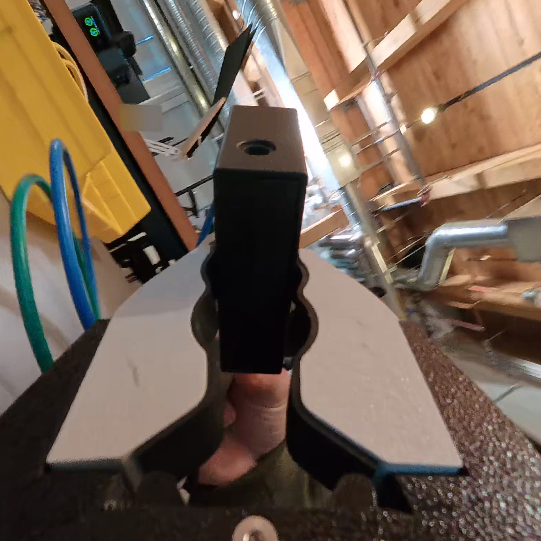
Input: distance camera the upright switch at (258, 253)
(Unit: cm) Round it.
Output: The depth is 11 cm.
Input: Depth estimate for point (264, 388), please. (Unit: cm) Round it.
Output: Around 20 cm.
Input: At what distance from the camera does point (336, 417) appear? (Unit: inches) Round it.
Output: It's 3 in away.
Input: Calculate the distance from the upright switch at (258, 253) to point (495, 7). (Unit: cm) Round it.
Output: About 342 cm.
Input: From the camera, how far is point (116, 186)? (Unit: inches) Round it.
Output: That's 20 in.
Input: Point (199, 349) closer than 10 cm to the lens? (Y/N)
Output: Y
